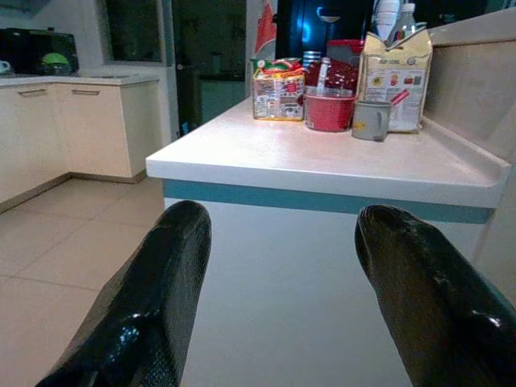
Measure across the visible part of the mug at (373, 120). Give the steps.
True size ≈ 7.3 cm
Opposite edges: (354, 118), (387, 122)
Size in pixels = √((387 - 354)² + (122 - 118)²) = 33 px
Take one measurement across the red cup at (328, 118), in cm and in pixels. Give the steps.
True size ≈ 8.1 cm
Opposite edges: (328, 130), (329, 97)
Size in pixels = √((329 - 328)² + (130 - 97)²) = 33 px
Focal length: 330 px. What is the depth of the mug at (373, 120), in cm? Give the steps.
Depth = focal length · true size / size in pixels = 330 · 7.3 / 33 = 73.0 cm
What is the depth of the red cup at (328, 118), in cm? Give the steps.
Depth = focal length · true size / size in pixels = 330 · 8.1 / 33 = 81.0 cm
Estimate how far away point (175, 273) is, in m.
0.065
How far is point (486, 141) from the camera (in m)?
0.541
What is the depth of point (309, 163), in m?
0.561
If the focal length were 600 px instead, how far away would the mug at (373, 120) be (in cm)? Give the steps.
Depth = focal length · true size / size in pixels = 600 · 7.3 / 33 = 132.7 cm
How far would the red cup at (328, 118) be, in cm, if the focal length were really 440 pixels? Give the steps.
Depth = focal length · true size / size in pixels = 440 · 8.1 / 33 = 108.0 cm
